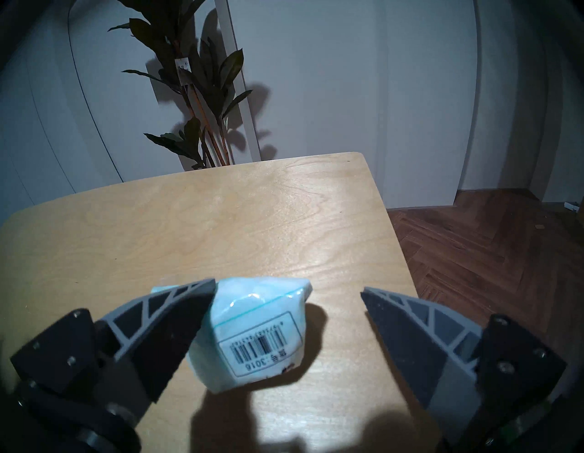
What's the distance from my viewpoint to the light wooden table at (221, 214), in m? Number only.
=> 0.26
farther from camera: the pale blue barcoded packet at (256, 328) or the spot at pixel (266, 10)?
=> spot at pixel (266, 10)
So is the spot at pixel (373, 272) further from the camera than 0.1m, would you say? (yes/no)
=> Yes
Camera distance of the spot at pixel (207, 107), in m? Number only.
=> 1.14
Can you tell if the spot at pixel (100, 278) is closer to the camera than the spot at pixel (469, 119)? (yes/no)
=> Yes
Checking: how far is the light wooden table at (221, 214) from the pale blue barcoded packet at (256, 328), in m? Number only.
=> 0.18
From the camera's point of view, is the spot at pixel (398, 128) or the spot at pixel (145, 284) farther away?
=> spot at pixel (398, 128)
